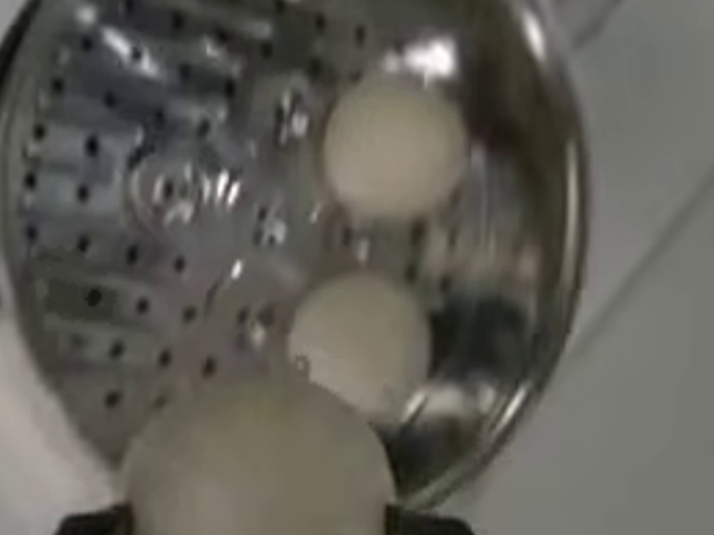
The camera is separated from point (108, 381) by 42 cm.
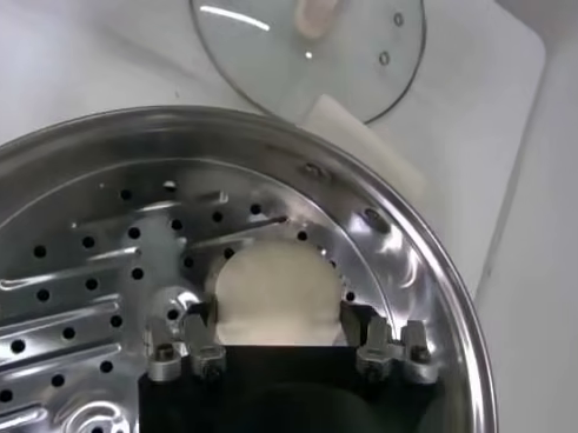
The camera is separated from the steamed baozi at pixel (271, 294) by 23 cm.
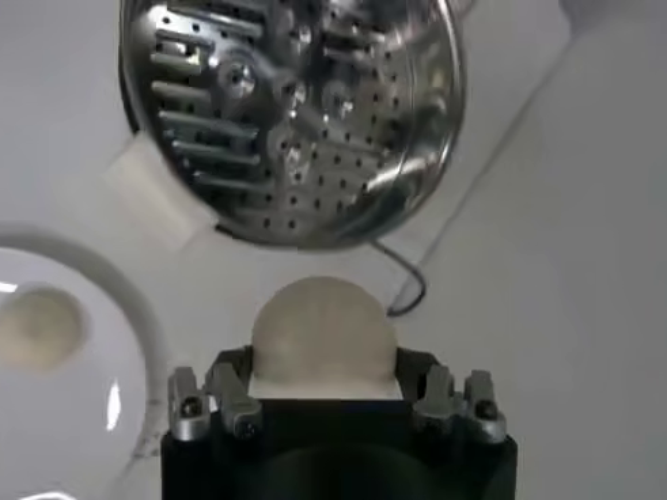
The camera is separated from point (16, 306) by 44 cm.
